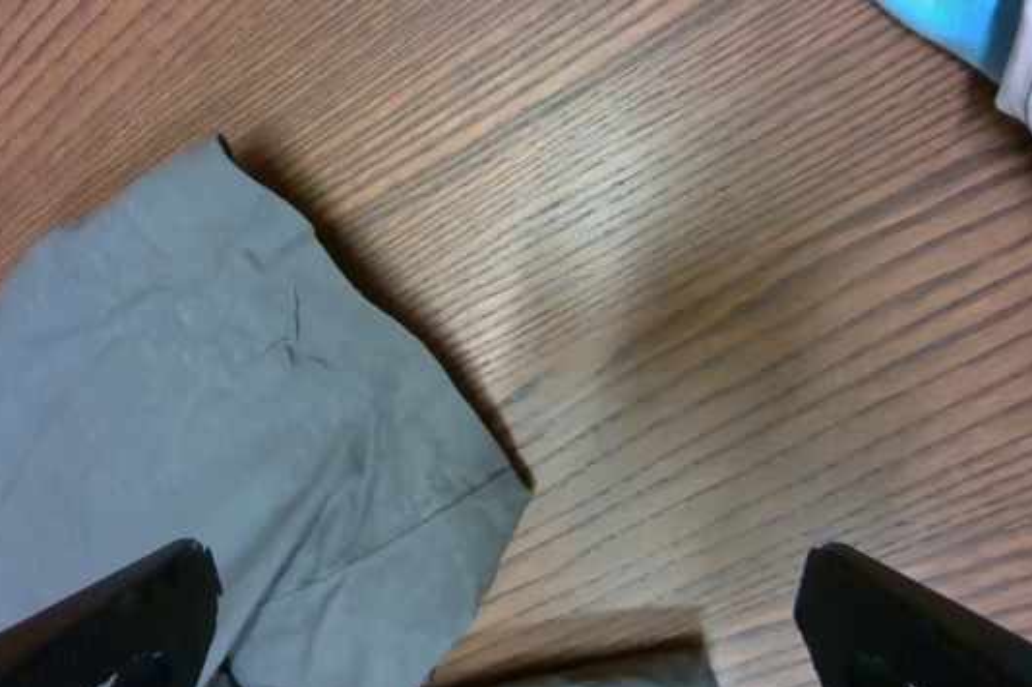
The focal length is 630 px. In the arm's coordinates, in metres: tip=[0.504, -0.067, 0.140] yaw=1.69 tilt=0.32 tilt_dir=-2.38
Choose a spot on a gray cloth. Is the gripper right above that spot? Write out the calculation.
Gray cloth: pixel (179, 393)
Where the gripper would land: (586, 374)
Offset right in the picture: about -0.178 m
Offset up in the picture: about -0.018 m
Picture right, in the arm's axes = (cos(yaw), sin(yaw)) = (cos(1.69), sin(1.69)) = (-0.119, 0.993)
Picture up, in the arm's axes = (-sin(yaw), cos(yaw)) = (-0.993, -0.119)
Move = offset right * picture right + offset up * picture up = -0.178 * (-0.119, 0.993) + (-0.018) * (-0.993, -0.119) = (0.039, -0.175) m
Target = tip + move = (0.504, -0.067) + (0.039, -0.175) = (0.543, -0.242) m
Distance to move = sqrt(0.039^2 + (-0.175)^2) = 0.179 m
Lined up (within 0.02 m)? 0.179 >= 0.02, so no
